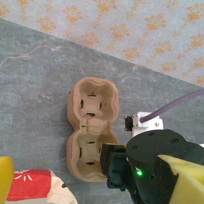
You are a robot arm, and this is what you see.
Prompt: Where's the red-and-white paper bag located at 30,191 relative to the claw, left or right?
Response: Measured against the claw, the red-and-white paper bag located at 30,191 lies left.

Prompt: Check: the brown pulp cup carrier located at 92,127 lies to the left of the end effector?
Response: No.

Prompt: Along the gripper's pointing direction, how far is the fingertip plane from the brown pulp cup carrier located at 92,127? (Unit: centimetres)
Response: Measured along the approach axis, the fingertips are short of the brown pulp cup carrier located at 92,127 by 21.8 cm.

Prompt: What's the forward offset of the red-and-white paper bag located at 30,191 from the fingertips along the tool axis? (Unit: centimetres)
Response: Counting only the direction the gripper points, the red-and-white paper bag located at 30,191 is ahead of the jaw tips by 3.5 cm.

